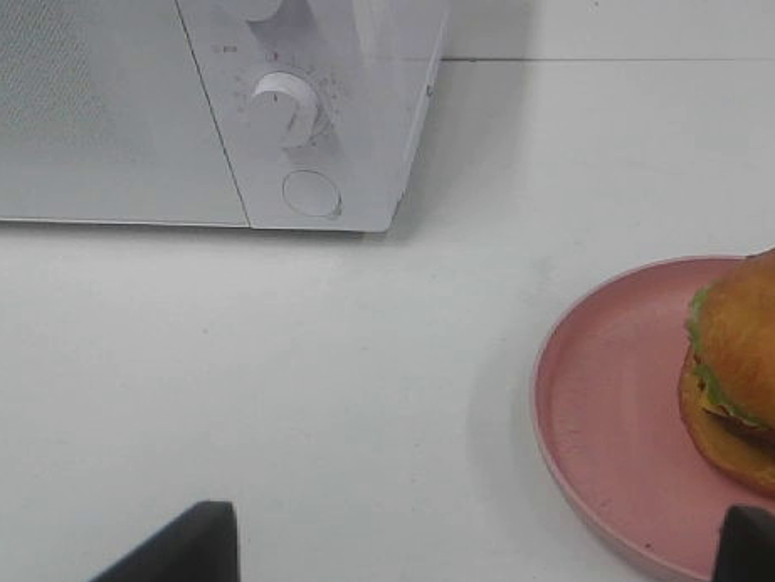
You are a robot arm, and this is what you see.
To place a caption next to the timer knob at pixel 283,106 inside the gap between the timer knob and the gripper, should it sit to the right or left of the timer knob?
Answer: Right.
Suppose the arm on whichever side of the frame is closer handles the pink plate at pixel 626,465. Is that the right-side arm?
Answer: Yes.
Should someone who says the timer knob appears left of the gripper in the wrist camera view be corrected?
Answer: No.
